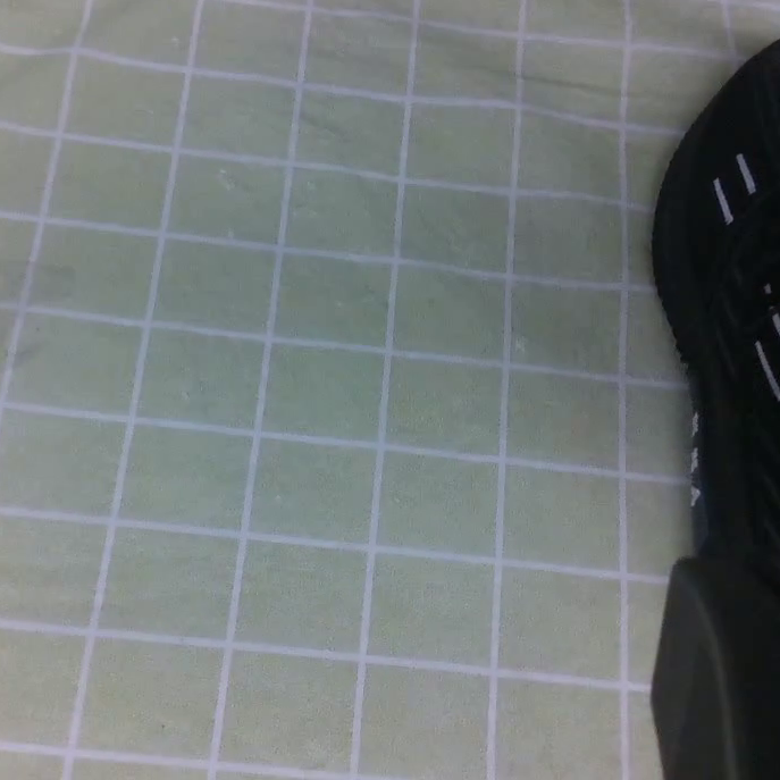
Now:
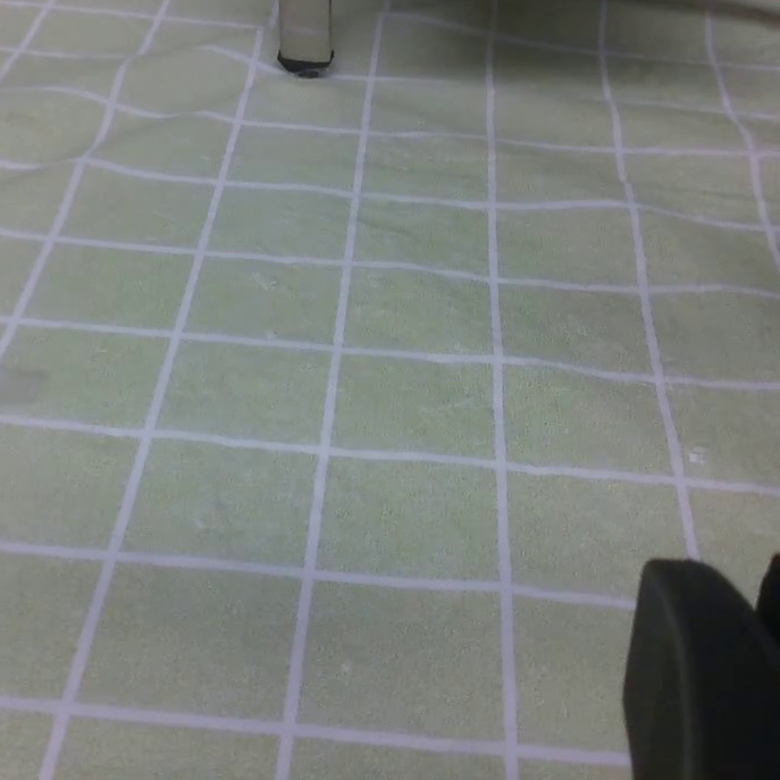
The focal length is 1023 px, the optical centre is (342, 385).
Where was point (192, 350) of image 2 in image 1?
[174, 249]
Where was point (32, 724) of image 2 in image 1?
[94, 532]
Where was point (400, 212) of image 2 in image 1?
[334, 108]
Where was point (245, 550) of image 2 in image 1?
[216, 416]
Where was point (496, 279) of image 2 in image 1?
[403, 180]
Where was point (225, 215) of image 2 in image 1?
[195, 111]
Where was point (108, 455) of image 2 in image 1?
[122, 341]
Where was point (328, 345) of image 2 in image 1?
[274, 245]
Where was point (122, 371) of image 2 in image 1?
[125, 269]
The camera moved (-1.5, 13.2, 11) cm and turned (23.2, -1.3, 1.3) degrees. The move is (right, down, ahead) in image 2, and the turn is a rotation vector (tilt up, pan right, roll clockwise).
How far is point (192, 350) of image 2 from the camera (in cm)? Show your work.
Same point in image 1: (174, 249)
Lens distortion: small
With the camera's turn undone = (174, 249) rotated by (-23.2, 1.3, -1.3) degrees = (195, 675)
Disparity in y = 675 - 350 = 325 px
Pixels from centre = 675 - 385 = 290 px
Depth = (focal length * move down - pixels from centre * move ahead) / disparity = (1023 * 13.2 - 290 * 11) / 325 = (13503.6 - 3190) / 325 = 10313.6 / 325 = 31.7 cm
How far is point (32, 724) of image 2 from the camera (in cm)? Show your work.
Same point in image 1: (94, 532)
Lens distortion: small
With the camera's turn undone = (94, 532) rotated by (-23.2, 1.3, -1.3) degrees = (90, 1013)
Disparity in y = 1013 - 724 = 289 px
Pixels from centre = 1013 - 385 = 628 px
Depth = (focal length * move down - pixels from centre * move ahead) / disparity = (1023 * 13.2 - 628 * 11) / 289 = (13503.6 - 6908) / 289 = 6595.6 / 289 = 22.8 cm
